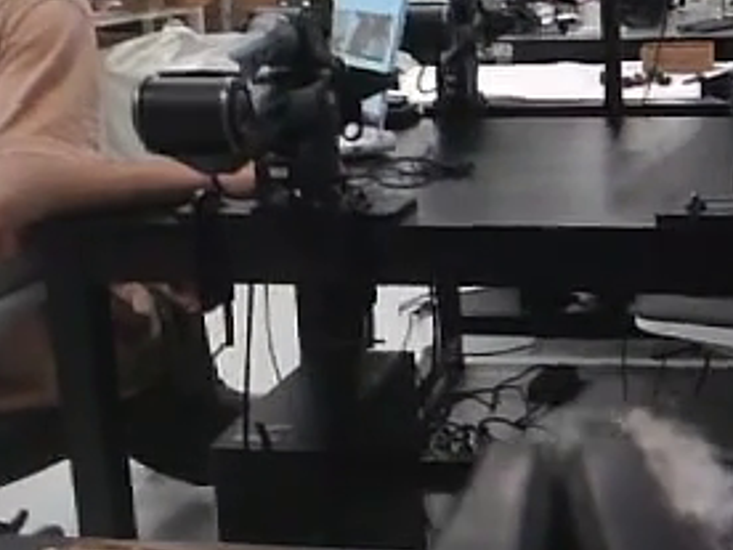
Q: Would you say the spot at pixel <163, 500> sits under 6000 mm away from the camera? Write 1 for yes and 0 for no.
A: 1
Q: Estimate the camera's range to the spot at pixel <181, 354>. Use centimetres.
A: Roughly 218.2 cm from the viewpoint.
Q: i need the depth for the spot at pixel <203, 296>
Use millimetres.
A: I'd estimate 1540 mm.
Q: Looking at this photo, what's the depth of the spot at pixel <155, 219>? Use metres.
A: The depth is 1.544 m.
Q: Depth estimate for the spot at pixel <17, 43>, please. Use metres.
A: 1.650 m, roughly.
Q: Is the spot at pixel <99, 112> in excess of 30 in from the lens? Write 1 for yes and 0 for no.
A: 1
